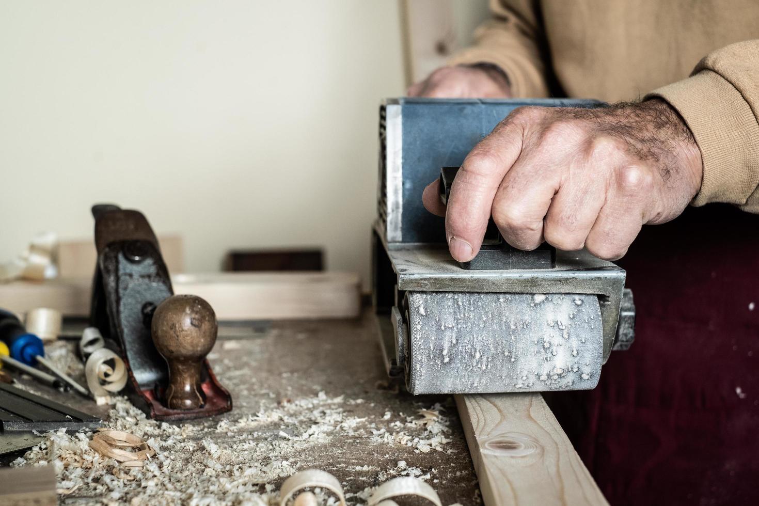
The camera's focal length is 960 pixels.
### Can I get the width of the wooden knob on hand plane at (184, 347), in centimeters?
4

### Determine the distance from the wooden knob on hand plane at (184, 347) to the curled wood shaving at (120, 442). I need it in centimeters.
7

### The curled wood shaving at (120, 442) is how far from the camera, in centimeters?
54

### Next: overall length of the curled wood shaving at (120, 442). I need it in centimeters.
4

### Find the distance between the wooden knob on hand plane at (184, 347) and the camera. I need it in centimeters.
57

